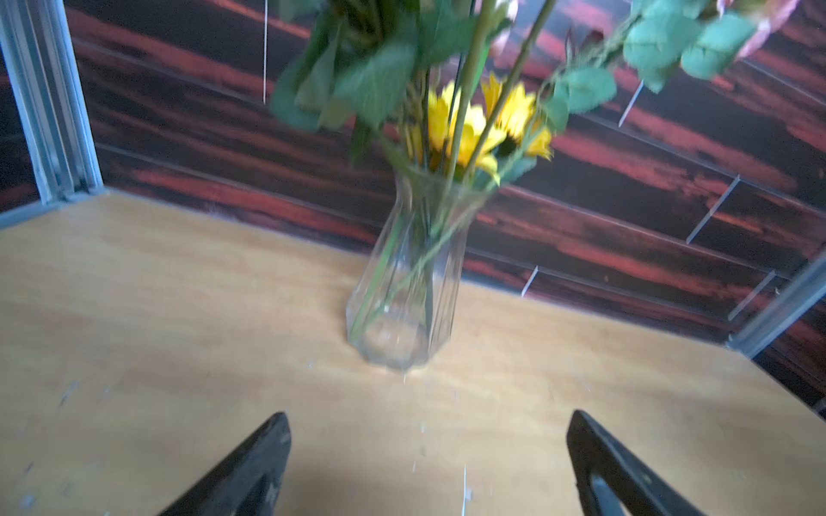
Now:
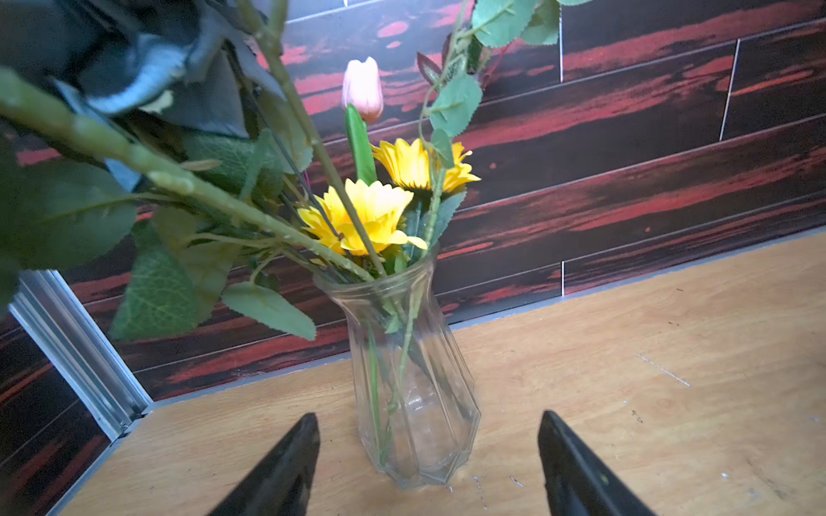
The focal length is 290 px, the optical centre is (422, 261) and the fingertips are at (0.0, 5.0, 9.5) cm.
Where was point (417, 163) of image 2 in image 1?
[520, 114]
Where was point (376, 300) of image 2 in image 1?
[437, 199]
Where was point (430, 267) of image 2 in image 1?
[482, 203]
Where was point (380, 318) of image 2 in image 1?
[428, 217]
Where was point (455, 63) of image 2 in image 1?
[597, 58]
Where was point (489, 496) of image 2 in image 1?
[433, 395]
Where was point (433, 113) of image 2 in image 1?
[561, 84]
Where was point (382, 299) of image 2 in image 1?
[442, 201]
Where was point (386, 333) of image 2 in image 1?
[427, 233]
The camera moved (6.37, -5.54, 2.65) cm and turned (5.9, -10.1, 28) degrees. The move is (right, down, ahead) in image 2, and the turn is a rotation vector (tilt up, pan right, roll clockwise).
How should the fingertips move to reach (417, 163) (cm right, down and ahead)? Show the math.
Same point in image 1: (520, 114)
Lens distortion: small, but non-square pixels can throw off triangulation
Estimated depth: about 18.8 cm
Right of the camera: about -0.4 cm
Down from the camera: about -6.0 cm
From the fingertips = (right, down, depth) - fingertips = (-0.4, -6.0, 18.8) - (0.0, 5.0, 9.5) = (-0.4, -11.0, 9.3) cm
Is that point where the fingertips would close? no
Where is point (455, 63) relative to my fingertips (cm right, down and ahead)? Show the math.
Same point in image 1: (597, 58)
Lens distortion: small, but non-square pixels can throw off triangulation
Estimated depth: about 16.3 cm
Right of the camera: about 1.8 cm
Down from the camera: about -10.4 cm
From the fingertips = (right, down, depth) - fingertips = (1.8, -10.4, 16.3) - (0.0, 5.0, 9.5) = (1.8, -15.4, 6.8) cm
Is that point where the fingertips would close? no
